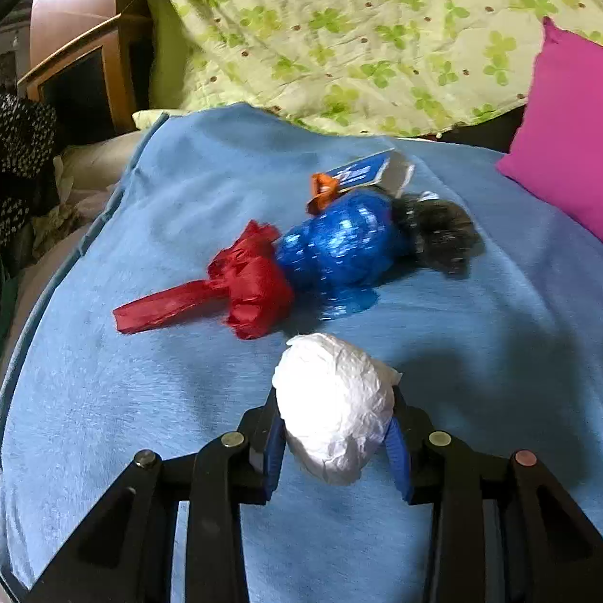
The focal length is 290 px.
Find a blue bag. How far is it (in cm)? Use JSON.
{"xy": [342, 244], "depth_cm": 19.2}
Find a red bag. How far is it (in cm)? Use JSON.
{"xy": [246, 292], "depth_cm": 17.5}
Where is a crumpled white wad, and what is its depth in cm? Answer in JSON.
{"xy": [337, 407], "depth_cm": 8.1}
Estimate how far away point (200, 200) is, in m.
0.340
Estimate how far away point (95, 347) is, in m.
0.183
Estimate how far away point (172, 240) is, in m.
0.277
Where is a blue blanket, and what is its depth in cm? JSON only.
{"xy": [500, 316], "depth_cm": 20.7}
